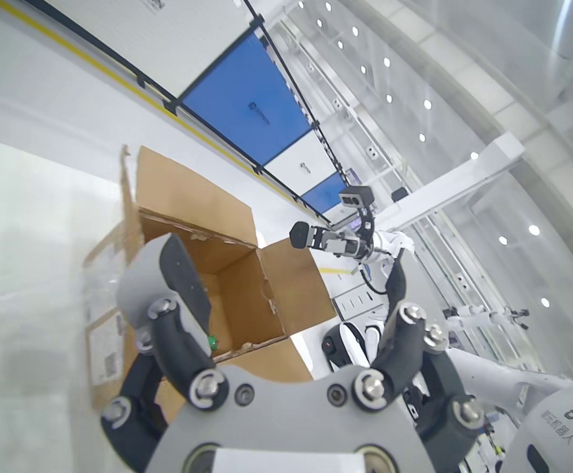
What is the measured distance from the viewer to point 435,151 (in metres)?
6.600

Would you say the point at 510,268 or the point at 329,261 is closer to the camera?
the point at 329,261

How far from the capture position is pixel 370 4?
6.246m

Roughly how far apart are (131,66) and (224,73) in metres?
0.769

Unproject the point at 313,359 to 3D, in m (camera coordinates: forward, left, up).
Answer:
(2.050, -0.256, -1.171)

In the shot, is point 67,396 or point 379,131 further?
point 379,131

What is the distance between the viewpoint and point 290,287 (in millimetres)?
482

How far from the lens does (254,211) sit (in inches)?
107.54

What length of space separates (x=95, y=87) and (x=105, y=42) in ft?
1.363

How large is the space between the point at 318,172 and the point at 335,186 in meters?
0.776

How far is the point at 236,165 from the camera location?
294.4 cm

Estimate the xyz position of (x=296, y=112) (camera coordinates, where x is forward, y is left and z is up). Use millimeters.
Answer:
(2704, -121, 1531)

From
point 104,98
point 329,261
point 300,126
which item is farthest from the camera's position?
point 329,261

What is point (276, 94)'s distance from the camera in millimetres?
2428

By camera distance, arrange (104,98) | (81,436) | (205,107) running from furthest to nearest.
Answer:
(205,107) → (104,98) → (81,436)

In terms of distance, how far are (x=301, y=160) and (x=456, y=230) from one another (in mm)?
6425

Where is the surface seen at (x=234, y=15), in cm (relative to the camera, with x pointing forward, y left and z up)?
(169.0, 42.3, 176.5)

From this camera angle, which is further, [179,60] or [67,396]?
[179,60]

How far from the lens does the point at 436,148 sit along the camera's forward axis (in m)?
6.593

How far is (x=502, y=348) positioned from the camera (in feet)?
19.759

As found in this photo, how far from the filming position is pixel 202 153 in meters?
2.349

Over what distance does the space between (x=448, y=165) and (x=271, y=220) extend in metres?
6.346

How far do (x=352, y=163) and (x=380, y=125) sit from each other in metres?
1.878
